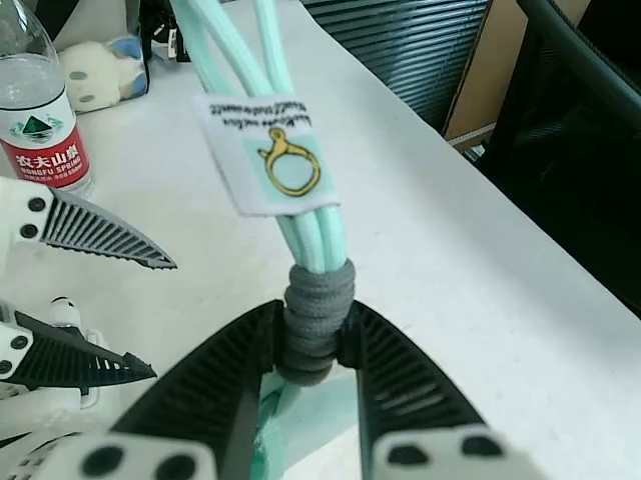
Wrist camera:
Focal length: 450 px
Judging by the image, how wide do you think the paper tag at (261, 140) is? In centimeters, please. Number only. 2.5
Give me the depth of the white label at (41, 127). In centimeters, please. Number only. 34.3
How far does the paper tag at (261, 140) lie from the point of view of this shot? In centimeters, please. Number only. 11.1
